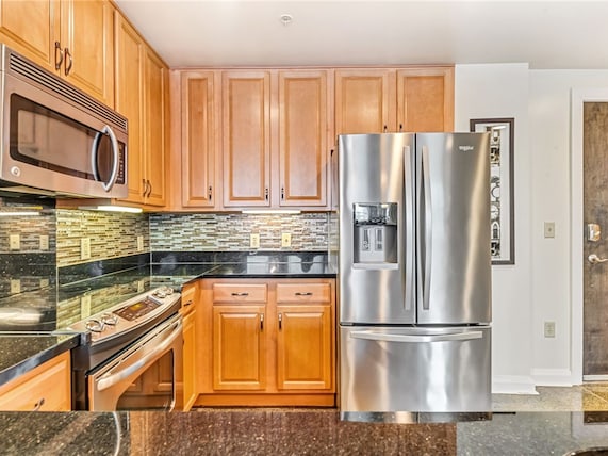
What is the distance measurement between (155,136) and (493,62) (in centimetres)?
236

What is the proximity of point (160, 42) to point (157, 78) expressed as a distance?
27cm

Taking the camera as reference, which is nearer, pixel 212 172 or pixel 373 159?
pixel 373 159

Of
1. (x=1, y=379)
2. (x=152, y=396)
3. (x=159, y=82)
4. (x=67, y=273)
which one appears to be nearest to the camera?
(x=1, y=379)

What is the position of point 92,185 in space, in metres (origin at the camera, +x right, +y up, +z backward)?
(-0.87, 0.17, -1.60)

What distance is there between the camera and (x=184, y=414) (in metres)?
0.62

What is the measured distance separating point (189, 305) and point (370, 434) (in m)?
1.94

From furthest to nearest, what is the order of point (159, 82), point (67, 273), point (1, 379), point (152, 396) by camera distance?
point (159, 82) → point (67, 273) → point (152, 396) → point (1, 379)

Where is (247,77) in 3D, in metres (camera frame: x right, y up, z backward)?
(-0.40, 1.07, -2.79)

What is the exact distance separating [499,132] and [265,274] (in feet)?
6.28

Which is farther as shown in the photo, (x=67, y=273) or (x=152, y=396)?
(x=67, y=273)

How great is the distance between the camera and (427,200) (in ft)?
7.07

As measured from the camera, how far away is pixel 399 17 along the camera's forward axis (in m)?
2.10

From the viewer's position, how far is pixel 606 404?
2.65 metres

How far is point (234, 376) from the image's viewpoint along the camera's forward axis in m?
2.52

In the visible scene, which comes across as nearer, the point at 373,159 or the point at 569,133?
the point at 373,159

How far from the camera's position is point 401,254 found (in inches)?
86.5

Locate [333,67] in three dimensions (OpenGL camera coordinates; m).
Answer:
(0.21, 1.13, -2.78)

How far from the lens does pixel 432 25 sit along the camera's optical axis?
220 cm

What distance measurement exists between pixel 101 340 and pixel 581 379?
131 inches

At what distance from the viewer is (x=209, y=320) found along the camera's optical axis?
8.24 ft

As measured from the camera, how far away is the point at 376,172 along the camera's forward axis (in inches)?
87.5

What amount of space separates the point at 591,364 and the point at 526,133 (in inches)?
73.1
